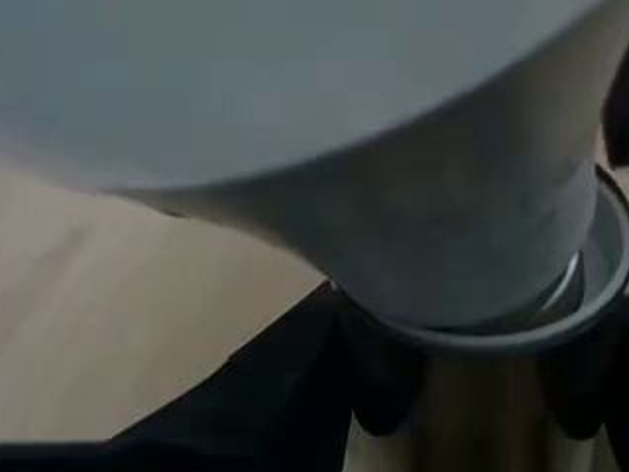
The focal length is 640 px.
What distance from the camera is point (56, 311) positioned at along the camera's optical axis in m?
0.20

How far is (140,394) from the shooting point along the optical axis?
17.1 cm

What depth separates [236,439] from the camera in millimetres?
60

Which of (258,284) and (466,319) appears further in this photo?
(258,284)

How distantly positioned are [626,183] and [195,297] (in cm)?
13.8

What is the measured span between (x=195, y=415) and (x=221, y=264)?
5.43 inches

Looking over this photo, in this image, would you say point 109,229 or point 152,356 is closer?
point 152,356

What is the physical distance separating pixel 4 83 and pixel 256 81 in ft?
0.05

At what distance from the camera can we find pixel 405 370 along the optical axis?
79 millimetres

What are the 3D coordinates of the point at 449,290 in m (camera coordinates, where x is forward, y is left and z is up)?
(0.064, -0.014, -0.005)

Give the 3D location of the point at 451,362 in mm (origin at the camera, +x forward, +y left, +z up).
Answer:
(74, -16, -15)

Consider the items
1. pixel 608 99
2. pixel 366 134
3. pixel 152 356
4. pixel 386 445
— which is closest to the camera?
pixel 366 134

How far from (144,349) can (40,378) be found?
1.07 inches

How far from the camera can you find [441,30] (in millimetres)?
38

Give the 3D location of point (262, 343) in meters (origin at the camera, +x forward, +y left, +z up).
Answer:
(0.083, 0.006, -0.013)

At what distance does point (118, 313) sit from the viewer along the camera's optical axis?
19.5cm

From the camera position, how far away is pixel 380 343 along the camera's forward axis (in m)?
0.08

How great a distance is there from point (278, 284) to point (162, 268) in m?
0.04

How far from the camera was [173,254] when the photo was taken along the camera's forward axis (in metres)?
0.21

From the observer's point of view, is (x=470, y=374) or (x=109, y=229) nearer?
(x=470, y=374)

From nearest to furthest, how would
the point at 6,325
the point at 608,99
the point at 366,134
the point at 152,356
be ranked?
the point at 366,134 < the point at 608,99 < the point at 152,356 < the point at 6,325

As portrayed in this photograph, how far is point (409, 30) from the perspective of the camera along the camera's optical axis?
1.50 inches

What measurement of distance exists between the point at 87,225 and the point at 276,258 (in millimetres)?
73
